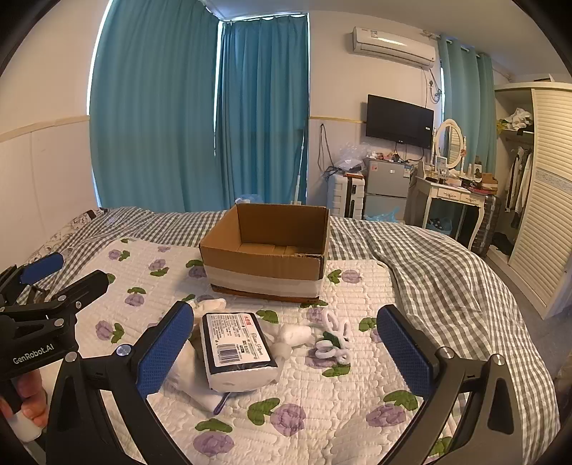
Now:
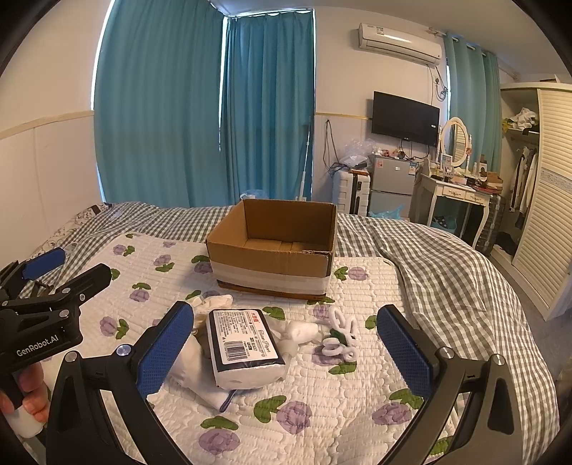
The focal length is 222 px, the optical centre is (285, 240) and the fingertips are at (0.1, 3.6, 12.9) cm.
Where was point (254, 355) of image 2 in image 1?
[246, 358]
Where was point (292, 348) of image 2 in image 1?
[285, 351]
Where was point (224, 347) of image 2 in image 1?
[217, 350]
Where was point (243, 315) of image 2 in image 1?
[236, 319]
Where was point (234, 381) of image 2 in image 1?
[227, 384]
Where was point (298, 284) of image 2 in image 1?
[291, 287]
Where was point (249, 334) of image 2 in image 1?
[242, 337]
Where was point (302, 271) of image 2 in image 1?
[295, 274]
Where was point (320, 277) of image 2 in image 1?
[312, 280]
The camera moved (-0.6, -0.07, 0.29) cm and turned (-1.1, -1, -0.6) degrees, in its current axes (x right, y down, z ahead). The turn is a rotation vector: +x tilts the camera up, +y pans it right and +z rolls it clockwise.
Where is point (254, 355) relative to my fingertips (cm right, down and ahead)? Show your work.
In image 1: (246, 358)
Lens distortion: too large to triangulate
Depth ≈ 22.9 cm
Right of the camera ≈ -3.6 cm
Down from the camera ≈ 13.3 cm
Offset = (right, down, depth) - fingertips = (-3.6, 13.3, 22.9) - (0.1, 3.6, 12.9) = (-3.7, 9.7, 10.0) cm
If I closed now, would that point be between the fingertips? no
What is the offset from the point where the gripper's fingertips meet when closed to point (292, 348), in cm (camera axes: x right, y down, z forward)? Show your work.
In image 1: (285, 351)
Lens distortion: small
Without the rotation = (285, 351) rotated by (1.1, 1, 0.6) degrees = (288, 346)
Parallax in x = 288 - 292 = -4 px, too small to triangulate
Depth ≈ 29.3 cm
Right of the camera ≈ 1.1 cm
Down from the camera ≈ 15.7 cm
Offset = (right, down, depth) - fingertips = (1.1, 15.7, 29.3) - (0.1, 3.6, 12.9) = (1.0, 12.1, 16.4) cm
If I closed now, would that point be between the fingertips? no
